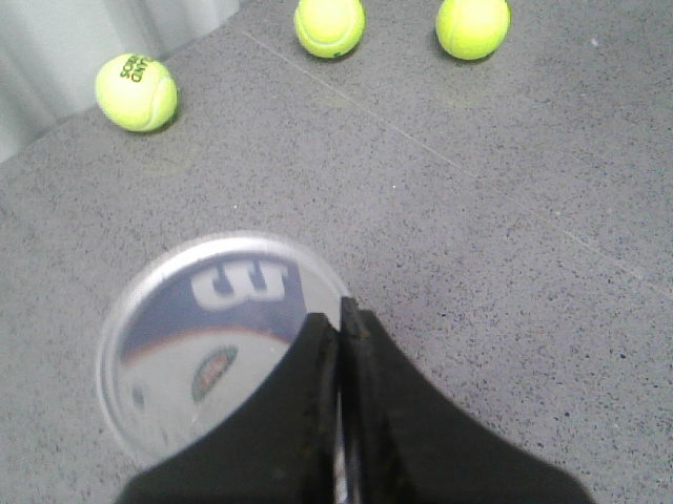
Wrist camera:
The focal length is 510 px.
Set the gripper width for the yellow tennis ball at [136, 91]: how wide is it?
Approximately 2.7 inches
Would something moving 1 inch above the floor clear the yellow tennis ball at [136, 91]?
No
